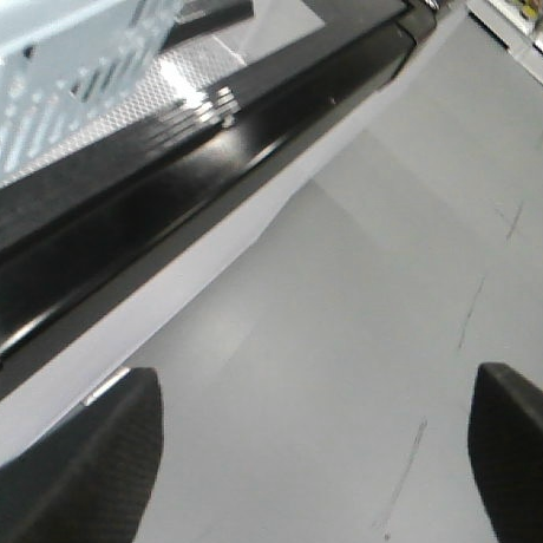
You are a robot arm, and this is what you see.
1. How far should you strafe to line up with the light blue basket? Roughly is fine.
left by 11 cm
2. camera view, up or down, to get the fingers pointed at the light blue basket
up
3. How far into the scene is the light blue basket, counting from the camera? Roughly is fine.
around 24 cm
